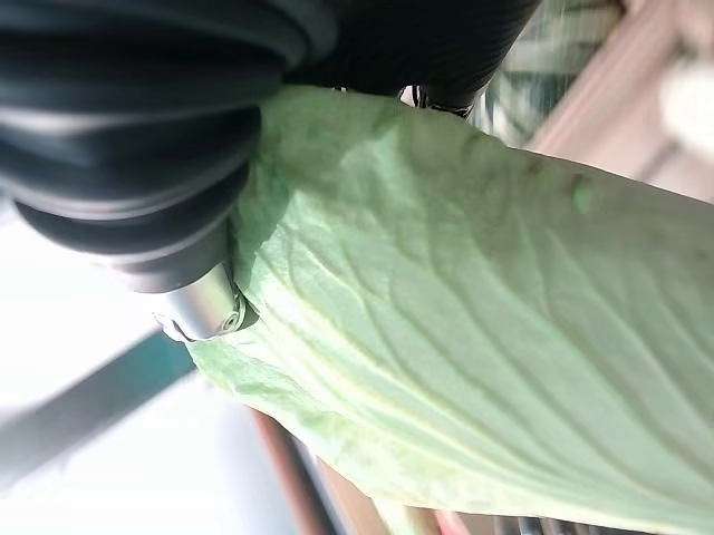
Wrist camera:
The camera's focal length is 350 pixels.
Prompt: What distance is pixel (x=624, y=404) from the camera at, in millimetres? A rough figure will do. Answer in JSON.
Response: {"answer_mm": 81}

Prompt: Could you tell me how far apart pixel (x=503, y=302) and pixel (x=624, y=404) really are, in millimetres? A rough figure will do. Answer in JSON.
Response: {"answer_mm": 35}

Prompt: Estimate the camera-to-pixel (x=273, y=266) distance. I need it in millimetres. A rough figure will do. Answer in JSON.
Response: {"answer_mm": 94}

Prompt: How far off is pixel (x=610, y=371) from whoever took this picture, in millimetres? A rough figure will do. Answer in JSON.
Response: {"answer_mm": 81}

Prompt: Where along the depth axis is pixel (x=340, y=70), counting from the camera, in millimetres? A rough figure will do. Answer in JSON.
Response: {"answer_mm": 85}

